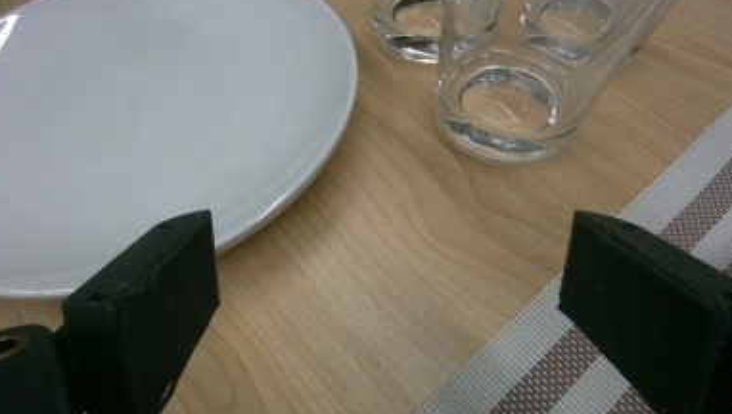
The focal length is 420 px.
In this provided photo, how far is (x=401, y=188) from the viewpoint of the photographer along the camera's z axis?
175 millimetres

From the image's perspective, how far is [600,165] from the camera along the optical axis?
7.08 inches

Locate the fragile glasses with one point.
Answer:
(508, 98)

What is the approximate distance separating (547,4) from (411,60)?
0.320ft

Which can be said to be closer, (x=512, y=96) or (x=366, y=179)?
(x=512, y=96)

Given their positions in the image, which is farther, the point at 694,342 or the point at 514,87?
the point at 514,87

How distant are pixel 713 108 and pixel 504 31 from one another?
0.430 ft

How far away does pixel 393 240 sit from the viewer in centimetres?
16.2

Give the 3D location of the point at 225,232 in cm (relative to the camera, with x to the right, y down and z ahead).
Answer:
(-4.7, 0.9, 13.6)

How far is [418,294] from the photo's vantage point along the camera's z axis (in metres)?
0.150

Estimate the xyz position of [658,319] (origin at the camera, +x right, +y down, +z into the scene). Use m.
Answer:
(0.048, 0.019, 0.070)

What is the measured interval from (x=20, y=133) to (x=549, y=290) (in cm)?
23.5

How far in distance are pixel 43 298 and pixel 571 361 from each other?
0.553 ft

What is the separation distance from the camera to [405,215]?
16.8cm

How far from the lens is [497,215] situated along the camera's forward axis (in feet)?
0.548

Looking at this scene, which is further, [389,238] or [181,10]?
[181,10]

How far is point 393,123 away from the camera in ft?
0.641

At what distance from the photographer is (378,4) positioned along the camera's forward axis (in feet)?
0.704
